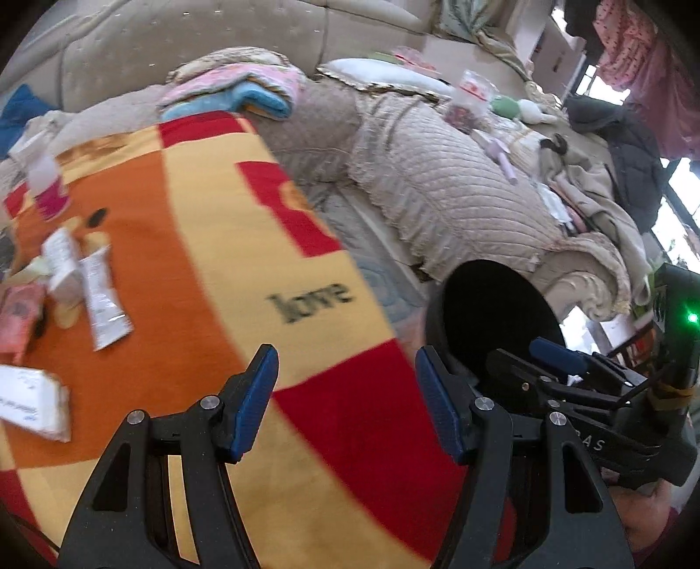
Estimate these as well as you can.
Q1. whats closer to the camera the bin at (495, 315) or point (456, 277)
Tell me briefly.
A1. Point (456, 277) is in front.

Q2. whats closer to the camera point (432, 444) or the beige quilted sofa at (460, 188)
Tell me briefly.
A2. Point (432, 444) is in front.

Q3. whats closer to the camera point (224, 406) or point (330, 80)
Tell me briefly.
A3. Point (224, 406) is in front.

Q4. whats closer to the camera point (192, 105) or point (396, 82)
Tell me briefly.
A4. Point (192, 105) is in front.

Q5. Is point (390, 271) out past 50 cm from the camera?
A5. Yes

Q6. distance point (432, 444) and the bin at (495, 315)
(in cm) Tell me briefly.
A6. I'd say 24.7 cm.

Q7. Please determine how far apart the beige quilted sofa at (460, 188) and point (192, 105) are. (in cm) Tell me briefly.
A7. They're about 85.4 cm apart.

